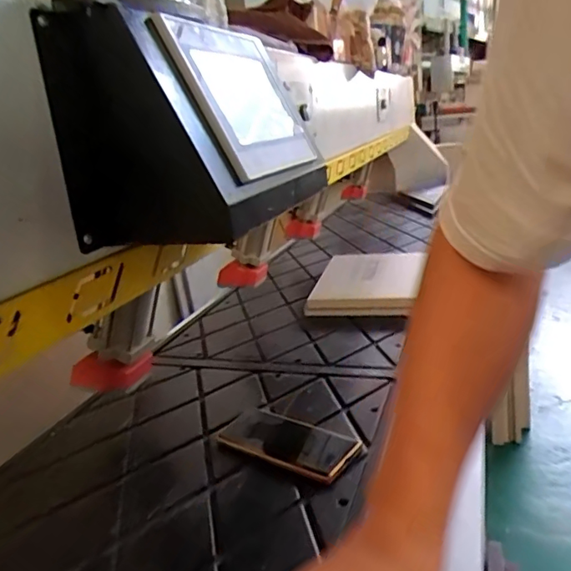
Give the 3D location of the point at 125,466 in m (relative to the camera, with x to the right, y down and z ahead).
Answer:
(-0.187, 0.212, 0.655)

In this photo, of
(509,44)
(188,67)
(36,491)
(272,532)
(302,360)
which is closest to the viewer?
(509,44)

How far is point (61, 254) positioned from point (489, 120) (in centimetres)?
32.4

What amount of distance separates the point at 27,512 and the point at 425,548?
44.8cm

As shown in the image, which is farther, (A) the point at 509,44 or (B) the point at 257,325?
(B) the point at 257,325

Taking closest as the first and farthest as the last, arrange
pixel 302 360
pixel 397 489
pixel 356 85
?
pixel 397 489 → pixel 302 360 → pixel 356 85

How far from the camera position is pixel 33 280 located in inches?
16.32

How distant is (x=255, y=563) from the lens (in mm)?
492

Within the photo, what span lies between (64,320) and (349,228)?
1.533 meters

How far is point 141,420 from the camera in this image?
0.743 meters

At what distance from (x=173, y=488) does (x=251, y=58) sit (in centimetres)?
46.8

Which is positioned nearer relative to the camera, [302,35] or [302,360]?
[302,360]

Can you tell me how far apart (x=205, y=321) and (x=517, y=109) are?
2.862 ft

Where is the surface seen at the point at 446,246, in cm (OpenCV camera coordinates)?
(12.2, -2.9, 41.9)

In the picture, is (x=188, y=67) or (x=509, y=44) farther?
(x=188, y=67)

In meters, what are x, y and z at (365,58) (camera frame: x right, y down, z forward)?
(0.199, -0.566, 1.374)

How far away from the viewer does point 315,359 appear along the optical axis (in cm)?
88.9

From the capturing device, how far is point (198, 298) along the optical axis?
1.271 metres

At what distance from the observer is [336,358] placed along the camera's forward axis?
888 millimetres

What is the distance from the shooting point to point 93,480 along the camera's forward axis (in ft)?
2.068

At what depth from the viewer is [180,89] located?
43.3cm

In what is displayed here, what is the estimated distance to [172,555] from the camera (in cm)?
50.8

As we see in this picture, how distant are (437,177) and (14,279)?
7.224 feet
